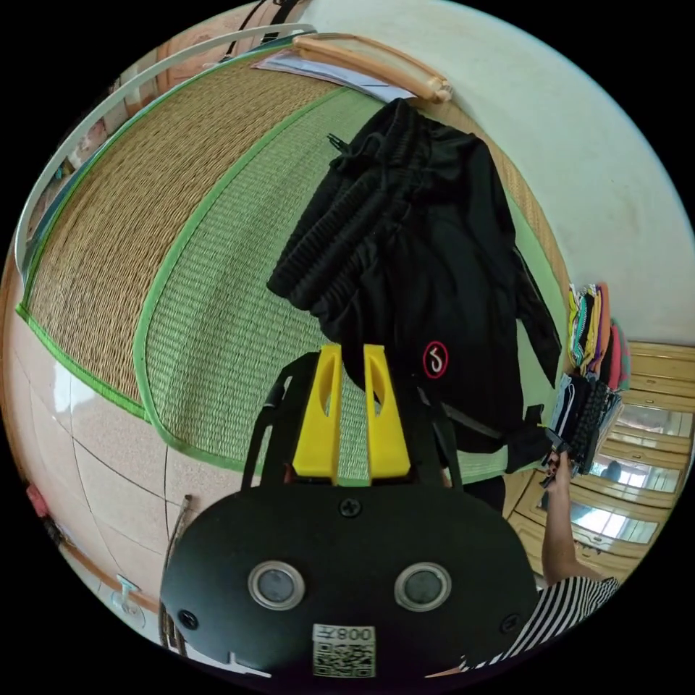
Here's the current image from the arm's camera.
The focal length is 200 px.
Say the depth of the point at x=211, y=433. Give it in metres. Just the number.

0.125

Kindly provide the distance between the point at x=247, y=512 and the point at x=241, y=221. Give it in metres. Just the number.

0.175

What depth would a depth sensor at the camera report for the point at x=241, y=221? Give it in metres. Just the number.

0.124

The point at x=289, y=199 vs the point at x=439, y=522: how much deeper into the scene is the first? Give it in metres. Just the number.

0.096

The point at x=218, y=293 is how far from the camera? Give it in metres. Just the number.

0.122

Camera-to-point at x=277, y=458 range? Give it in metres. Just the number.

0.063

